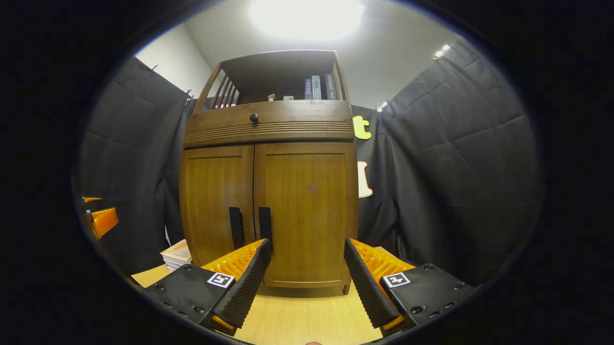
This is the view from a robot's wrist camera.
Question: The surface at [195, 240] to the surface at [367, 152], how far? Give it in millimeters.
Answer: 1280 mm.

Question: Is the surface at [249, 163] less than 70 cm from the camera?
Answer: Yep.

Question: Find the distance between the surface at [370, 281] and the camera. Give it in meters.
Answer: 0.069 m.

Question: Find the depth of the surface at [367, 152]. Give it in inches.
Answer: 47.2 in.

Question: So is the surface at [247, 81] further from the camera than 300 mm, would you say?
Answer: Yep.

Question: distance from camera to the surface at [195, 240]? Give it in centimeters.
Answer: 35.0 cm.

